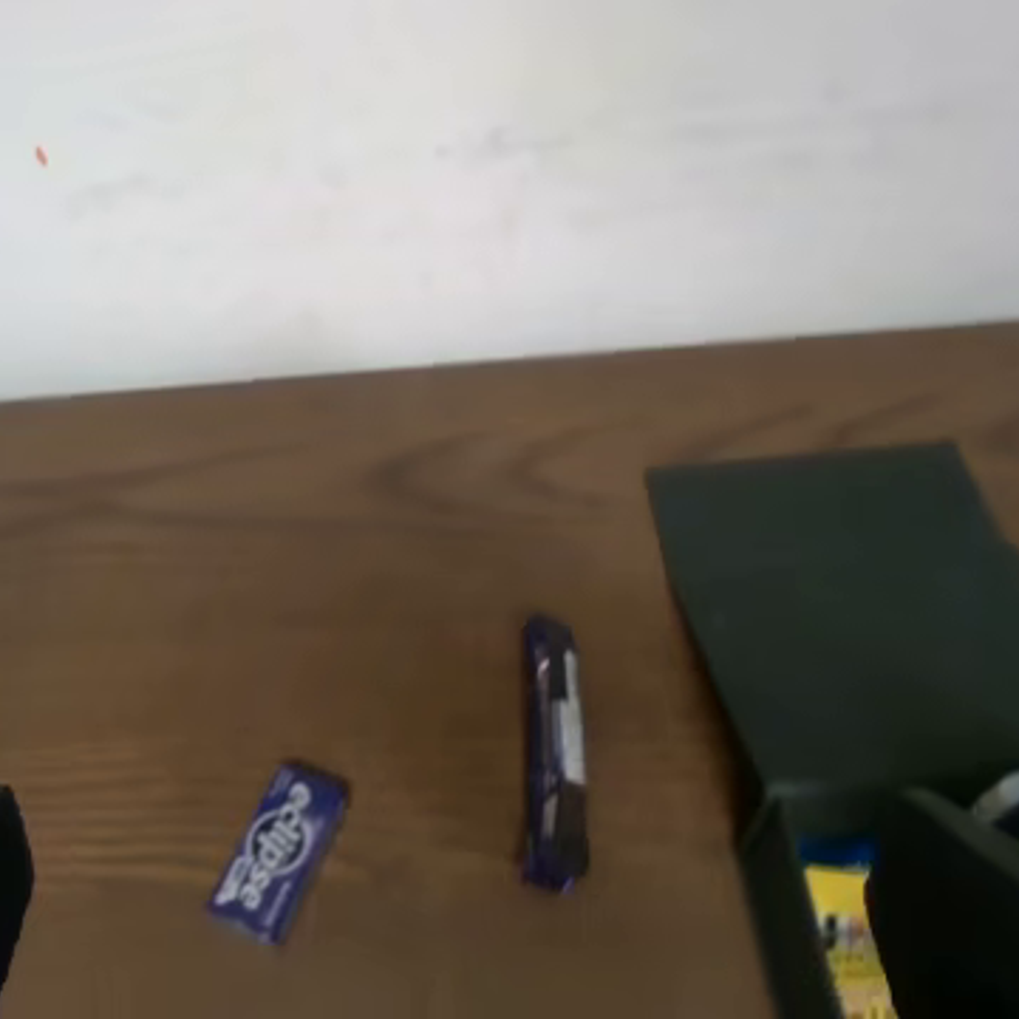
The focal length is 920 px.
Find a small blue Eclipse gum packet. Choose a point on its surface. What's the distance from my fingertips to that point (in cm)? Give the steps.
Where the fingertips would meet: at (431, 836), depth ≈ 9.5 cm
Small blue Eclipse gum packet: at (281, 847), depth ≈ 44.2 cm
Forward = object depth - fingertip depth = 44.2 - 9.5 = 34.7 cm
Right of the fingertips ≈ -7.6 cm
Down from the fingertips ≈ 12.8 cm
Distance = √(forward² + right² + down²) = √(34.7² + (-7.6)² + 12.8²) = 37.8 cm
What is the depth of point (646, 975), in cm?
41.7
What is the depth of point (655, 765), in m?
0.475
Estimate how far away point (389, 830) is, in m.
0.465
